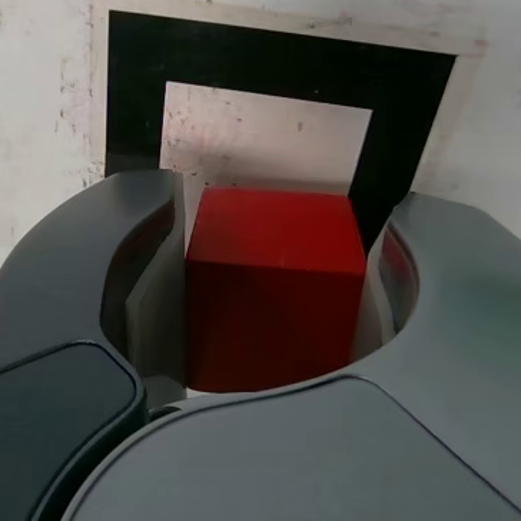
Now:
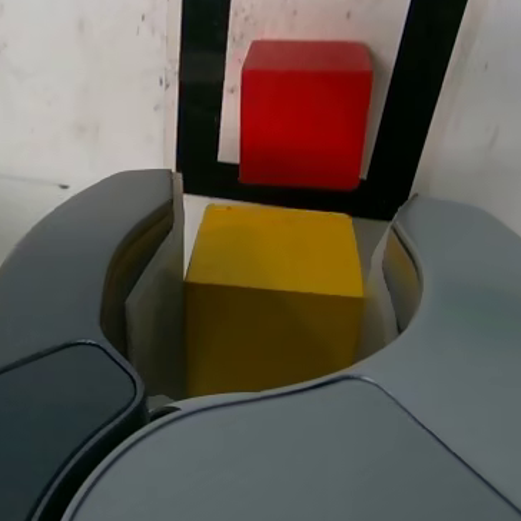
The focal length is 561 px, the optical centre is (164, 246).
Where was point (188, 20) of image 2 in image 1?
[115, 120]
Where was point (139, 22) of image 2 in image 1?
[57, 118]
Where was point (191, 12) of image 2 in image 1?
[118, 111]
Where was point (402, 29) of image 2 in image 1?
[362, 143]
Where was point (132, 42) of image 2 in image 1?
[50, 139]
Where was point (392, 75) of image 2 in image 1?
[349, 191]
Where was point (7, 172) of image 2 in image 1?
out of view
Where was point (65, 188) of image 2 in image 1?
out of view
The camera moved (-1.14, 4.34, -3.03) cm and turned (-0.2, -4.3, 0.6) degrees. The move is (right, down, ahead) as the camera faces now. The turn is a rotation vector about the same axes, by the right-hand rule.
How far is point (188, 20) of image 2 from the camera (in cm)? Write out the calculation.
In image 1: (115, 120)
Lens distortion: small
Without the rotation = (115, 120) rotated by (0.2, 4.3, -0.6) degrees = (156, 119)
Shift in y = 119 − 20 = 99 px
Pixels from centre = 119 − 246 = -127 px
Depth = (focal length × move down − pixels from centre × move ahead) ÷ shift = (561 × 4.34 − (-127) × (-3.03)) ÷ 99 = (2434.74 − 384.81) ÷ 99 = 2049.93 ÷ 99 = 20.7 cm
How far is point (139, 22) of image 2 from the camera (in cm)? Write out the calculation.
In image 1: (57, 118)
Lens distortion: small
Without the rotation = (57, 118) rotated by (0.2, 4.3, -0.6) degrees = (99, 118)
Shift in y = 118 − 22 = 96 px
Pixels from centre = 118 − 246 = -128 px
Depth = (focal length × move down − pixels from centre × move ahead) ÷ shift = (561 × 4.34 − (-128) × (-3.03)) ÷ 96 = (2434.74 − 387.84) ÷ 96 = 2046.9 ÷ 96 = 21.3 cm
